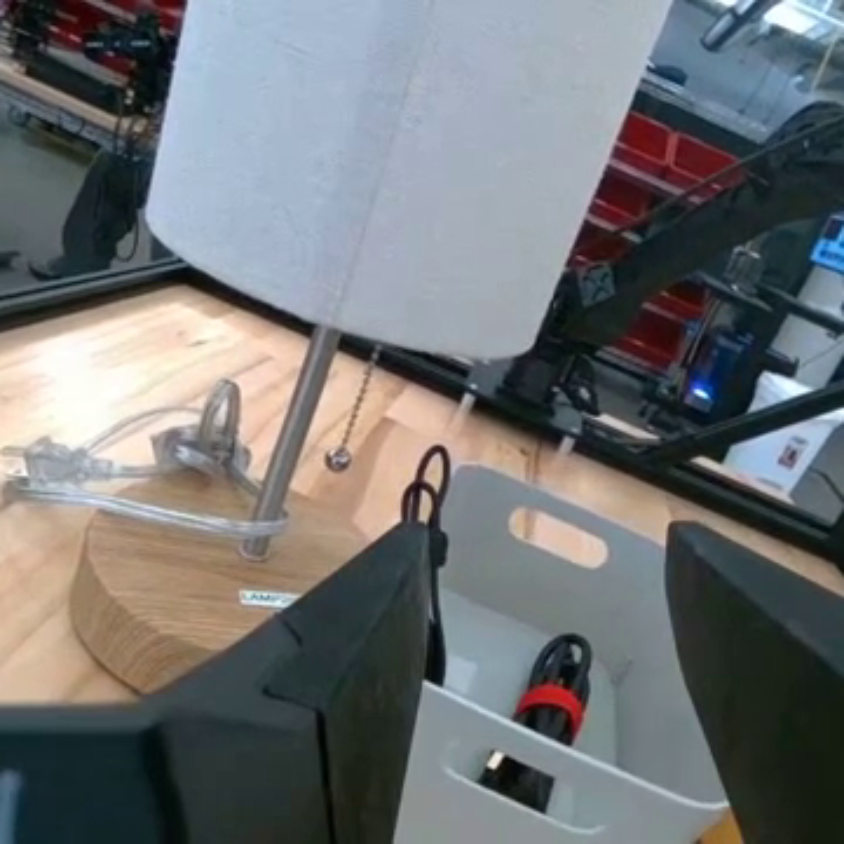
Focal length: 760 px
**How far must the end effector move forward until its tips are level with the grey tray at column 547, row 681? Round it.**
Roughly 21 centimetres ahead of the tips.

